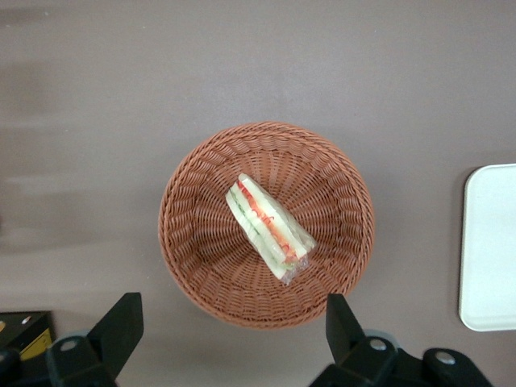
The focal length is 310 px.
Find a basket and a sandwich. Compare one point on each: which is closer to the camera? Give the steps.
Basket: pixel (193, 242), depth ≈ 47.2 cm
Sandwich: pixel (269, 228), depth ≈ 38.0 cm
Compare the depths: 38.0 < 47.2
Closer to the camera: sandwich
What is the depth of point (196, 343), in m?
0.522
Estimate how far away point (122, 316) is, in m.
0.126
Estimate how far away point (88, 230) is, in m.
0.488
